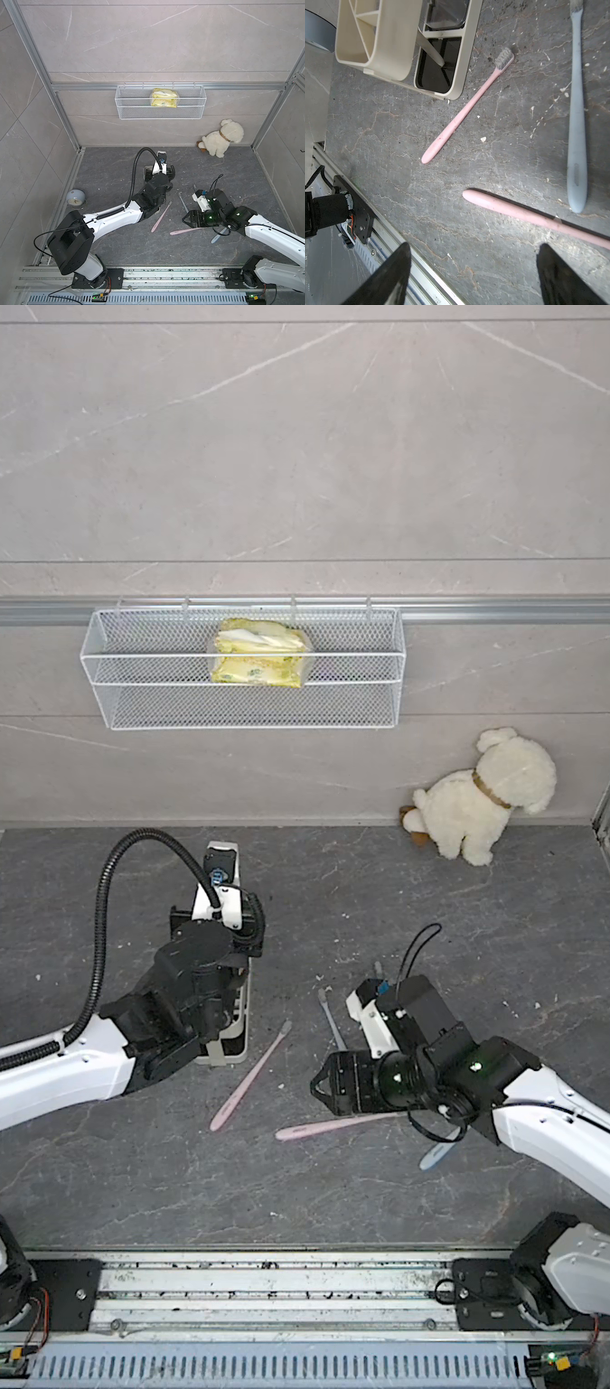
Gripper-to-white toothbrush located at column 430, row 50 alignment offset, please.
left 0.056m, up 0.098m

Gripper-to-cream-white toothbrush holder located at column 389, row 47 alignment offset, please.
left 0.073m, up 0.097m

